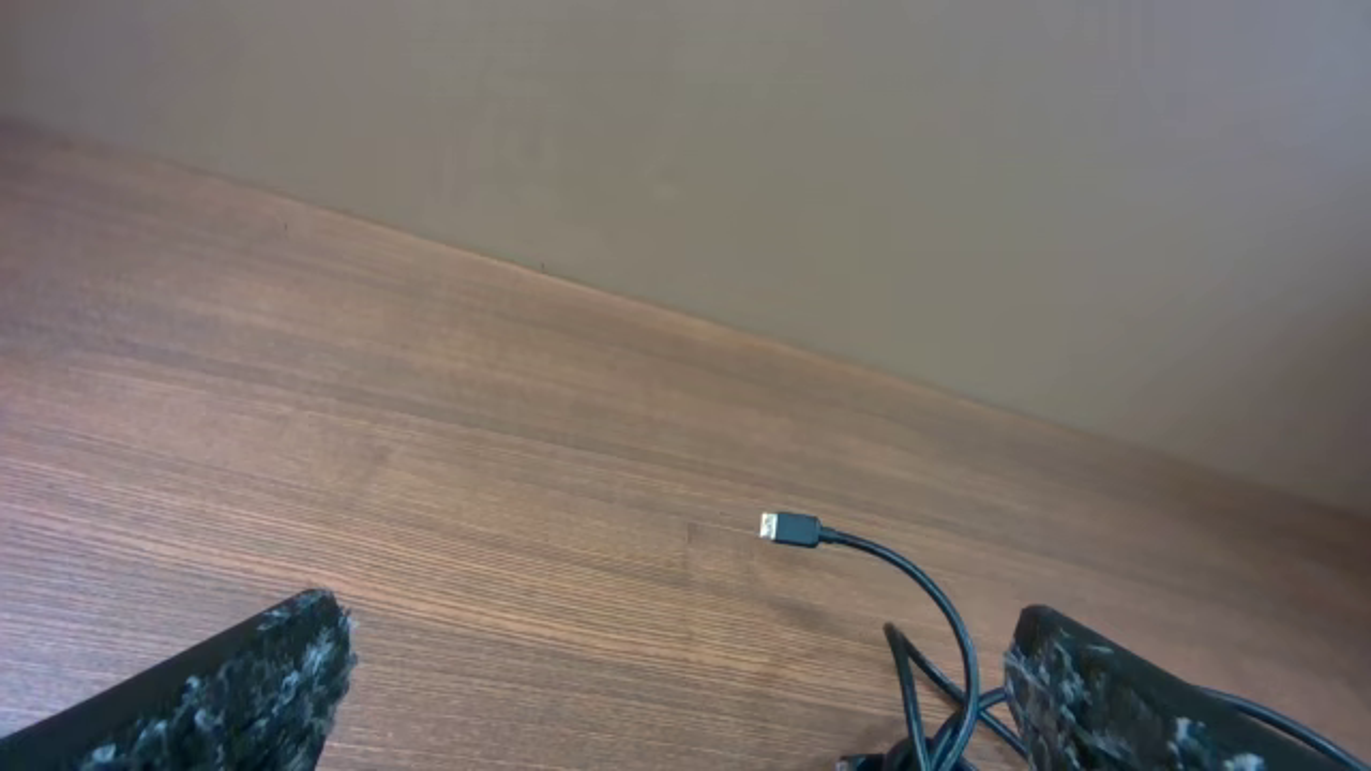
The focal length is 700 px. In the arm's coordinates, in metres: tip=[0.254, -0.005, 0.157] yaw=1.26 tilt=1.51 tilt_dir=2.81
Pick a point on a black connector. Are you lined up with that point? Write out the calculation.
Black connector: pixel (787, 527)
Going straight down, the gripper lands: below the picture
Gap right in the picture ≈ 0.096 m
Gap up in the picture ≈ 0.200 m
Picture right, in the arm's axes = (cos(yaw), sin(yaw)) = (cos(1.26), sin(1.26)) = (0.306, 0.952)
Picture up, in the arm's axes = (-sin(yaw), cos(yaw)) = (-0.952, 0.306)
Move = gap right × picture right + gap up × picture up = 0.096 × (0.306, 0.952) + 0.200 × (-0.952, 0.306) = (-0.161, 0.153) m
New position = tip + move = (0.254, -0.005) + (-0.161, 0.153) = (0.093, 0.148) m
Distance to move = √((-0.161)² + 0.153²) = 0.222 m
Lined up (within 0.02 m)? 0.222 ≥ 0.02, so no
